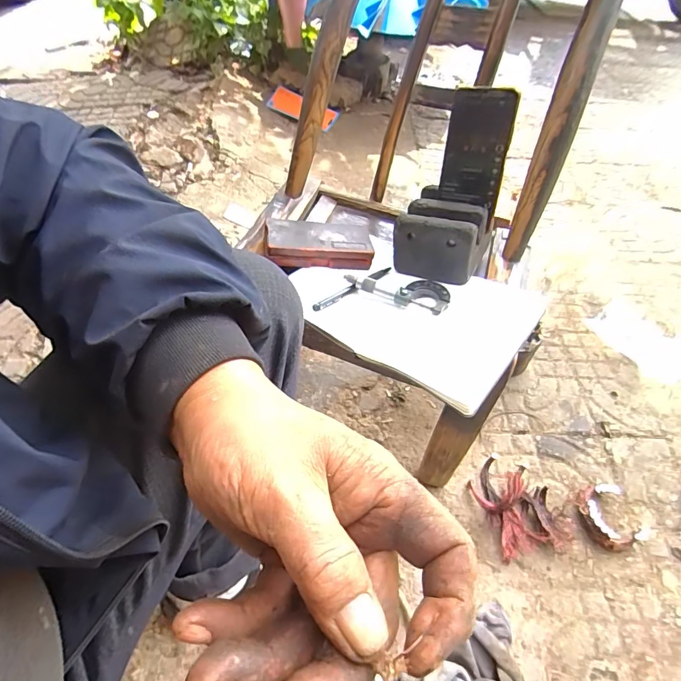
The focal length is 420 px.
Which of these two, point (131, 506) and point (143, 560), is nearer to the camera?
point (131, 506)

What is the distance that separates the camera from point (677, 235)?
117.7cm

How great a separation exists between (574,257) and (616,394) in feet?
1.371

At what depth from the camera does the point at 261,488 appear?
159mm

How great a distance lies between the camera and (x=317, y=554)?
0.499ft

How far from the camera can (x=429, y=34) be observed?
579 millimetres

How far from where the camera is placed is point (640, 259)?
43.81 inches

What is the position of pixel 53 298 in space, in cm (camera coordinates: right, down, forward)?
(-16.2, -2.4, 23.7)

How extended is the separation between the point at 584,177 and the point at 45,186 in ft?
4.964

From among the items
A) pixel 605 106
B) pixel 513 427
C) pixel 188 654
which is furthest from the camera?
pixel 605 106

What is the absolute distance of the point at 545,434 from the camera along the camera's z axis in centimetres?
78.9

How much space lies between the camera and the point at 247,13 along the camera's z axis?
1.393 m

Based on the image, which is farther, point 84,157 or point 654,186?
point 654,186

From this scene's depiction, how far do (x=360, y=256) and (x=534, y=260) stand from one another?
2.333 ft

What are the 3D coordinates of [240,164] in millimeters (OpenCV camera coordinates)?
(-282, -497, 1190)

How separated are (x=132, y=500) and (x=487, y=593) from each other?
0.576 metres

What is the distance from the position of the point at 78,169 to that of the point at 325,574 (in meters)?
0.266

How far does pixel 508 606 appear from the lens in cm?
61.7

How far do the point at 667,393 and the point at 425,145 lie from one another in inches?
39.41

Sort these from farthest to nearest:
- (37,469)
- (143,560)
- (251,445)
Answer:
(143,560), (37,469), (251,445)

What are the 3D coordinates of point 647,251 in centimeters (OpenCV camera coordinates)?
(82.7, -24.0, 113.5)

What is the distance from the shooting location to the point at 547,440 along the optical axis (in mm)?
783

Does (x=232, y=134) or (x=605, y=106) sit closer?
(x=232, y=134)
